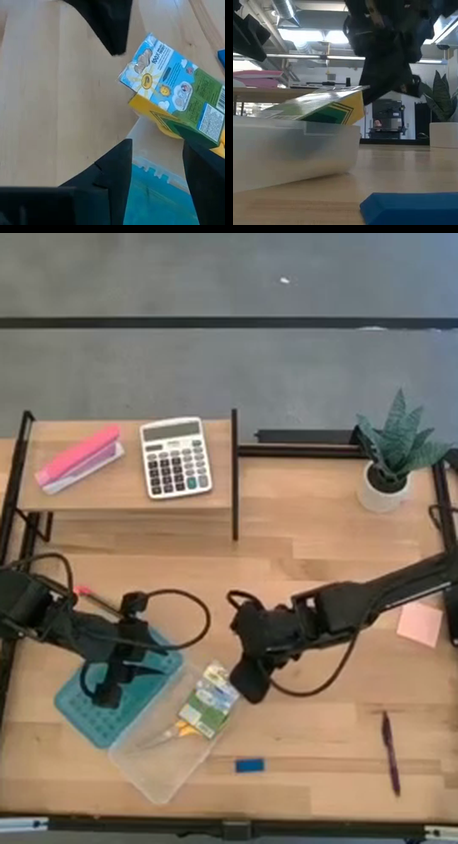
does the gripper's pointing line pass within 2 in of the blue lid near [150, 183]
A) No B) Yes
Answer: A
Estimate depth: the blue lid near [150, 183].
A) 8.2 in B) 15.7 in
Answer: A
